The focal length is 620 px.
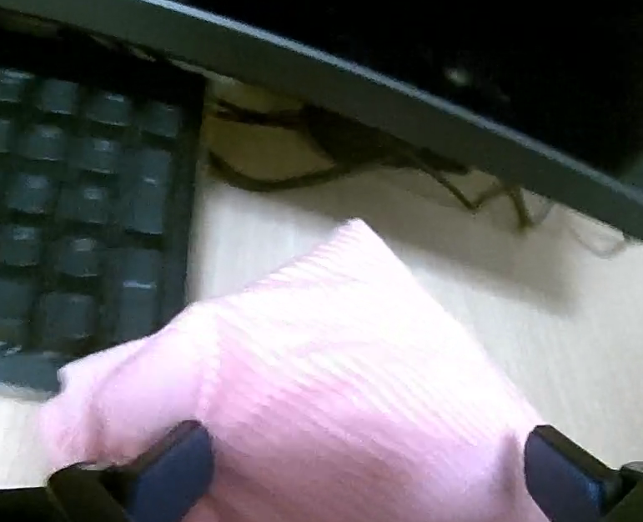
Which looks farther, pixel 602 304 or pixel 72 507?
pixel 602 304

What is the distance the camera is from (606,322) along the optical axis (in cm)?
40.2

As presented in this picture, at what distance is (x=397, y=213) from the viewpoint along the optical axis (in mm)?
386

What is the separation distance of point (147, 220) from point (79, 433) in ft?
0.34

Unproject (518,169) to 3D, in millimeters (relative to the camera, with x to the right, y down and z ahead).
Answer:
(74, -35, 227)

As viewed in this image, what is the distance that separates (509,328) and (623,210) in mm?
128

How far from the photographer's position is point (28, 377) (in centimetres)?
18.4

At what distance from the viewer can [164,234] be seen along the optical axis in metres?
0.23

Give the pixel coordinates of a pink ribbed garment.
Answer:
(348,368)

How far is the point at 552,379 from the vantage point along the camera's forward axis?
33.1 centimetres

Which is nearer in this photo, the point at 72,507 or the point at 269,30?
the point at 72,507

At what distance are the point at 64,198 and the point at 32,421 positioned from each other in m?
0.08

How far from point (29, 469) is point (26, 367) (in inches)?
1.32

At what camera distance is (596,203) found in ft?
0.78

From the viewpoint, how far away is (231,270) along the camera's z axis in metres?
0.29

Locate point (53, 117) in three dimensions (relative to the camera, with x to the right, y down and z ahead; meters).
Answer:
(-0.105, -0.056, 0.224)

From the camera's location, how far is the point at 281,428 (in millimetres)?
136

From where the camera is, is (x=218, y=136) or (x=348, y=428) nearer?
(x=348, y=428)
